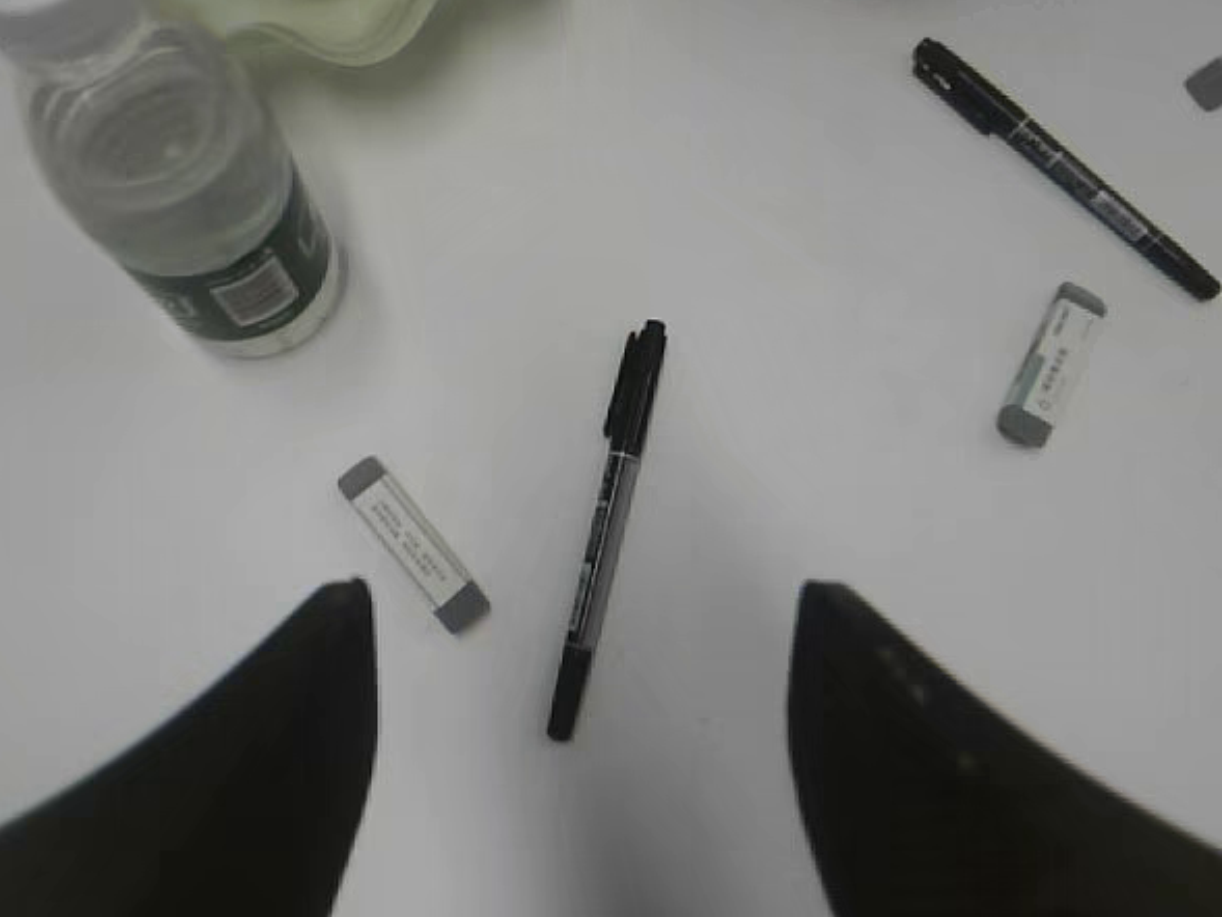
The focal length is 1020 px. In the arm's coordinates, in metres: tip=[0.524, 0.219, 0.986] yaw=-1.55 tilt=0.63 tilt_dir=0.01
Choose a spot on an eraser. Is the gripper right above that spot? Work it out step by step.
Eraser: at (372, 490)
Where the gripper would land: (563, 651)
Error right in the picture ≈ -0.064 m
Error up in the picture ≈ 0.050 m
Picture right, in the arm's axes = (cos(yaw), sin(yaw)) = (cos(-1.55), sin(-1.55)) = (0.021, -1.000)
Picture up, in the arm's axes = (-sin(yaw), cos(yaw)) = (1.000, 0.021)
Move = error right × picture right + error up × picture up = -0.064 × (0.021, -1.000) + 0.050 × (1.000, 0.021) = (0.049, 0.065) m
Goal = tip + move = (0.524, 0.219) + (0.049, 0.065) = (0.573, 0.284) m
Length of the move = √(0.049² + 0.065²) = 0.081 m
Lined up (within 0.02 m)? 0.081 ≥ 0.02, so no
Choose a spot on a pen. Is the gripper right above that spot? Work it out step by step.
Pen: at (644, 357)
Where the gripper would land: (563, 651)
Error right in the picture ≈ 0.027 m
Error up in the picture ≈ 0.097 m
Picture right, in the arm's axes = (cos(yaw), sin(yaw)) = (cos(-1.55), sin(-1.55)) = (0.021, -1.000)
Picture up, in the arm's axes = (-sin(yaw), cos(yaw)) = (1.000, 0.021)
Move = error right × picture right + error up × picture up = 0.027 × (0.021, -1.000) + 0.097 × (1.000, 0.021) = (0.098, -0.025) m
Goal = tip + move = (0.524, 0.219) + (0.098, -0.025) = (0.622, 0.194) m
Length of the move = √(0.098² + (-0.025)²) = 0.101 m
Lined up (within 0.02 m)? 0.101 ≥ 0.02, so no
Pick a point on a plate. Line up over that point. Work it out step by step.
Plate: at (353, 9)
Where the gripper would land: (563, 651)
Error right in the picture ≈ -0.080 m
Error up in the picture ≈ 0.234 m
Picture right, in the arm's axes = (cos(yaw), sin(yaw)) = (cos(-1.55), sin(-1.55)) = (0.021, -1.000)
Picture up, in the arm's axes = (-sin(yaw), cos(yaw)) = (1.000, 0.021)
Move = error right × picture right + error up × picture up = -0.080 × (0.021, -1.000) + 0.234 × (1.000, 0.021) = (0.232, 0.085) m
Goal = tip + move = (0.524, 0.219) + (0.232, 0.085) = (0.756, 0.304) m
Length of the move = √(0.232² + 0.085²) = 0.247 m
Lined up to begin with (within 0.02 m)? 0.247 ≥ 0.02, so no
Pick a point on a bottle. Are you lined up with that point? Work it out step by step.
Bottle: at (158, 148)
Where the gripper would land: (563, 651)
Error right in the picture ≈ -0.100 m
Error up in the picture ≈ 0.118 m
Picture right, in the arm's axes = (cos(yaw), sin(yaw)) = (cos(-1.55), sin(-1.55)) = (0.021, -1.000)
Picture up, in the arm's axes = (-sin(yaw), cos(yaw)) = (1.000, 0.021)
Move = error right × picture right + error up × picture up = -0.100 × (0.021, -1.000) + 0.118 × (1.000, 0.021) = (0.116, 0.102) m
Goal = tip + move = (0.524, 0.219) + (0.116, 0.102) = (0.640, 0.321) m
Length of the move = √(0.116² + 0.102²) = 0.154 m
Lined up (within 0.02 m)? 0.154 ≥ 0.02, so no
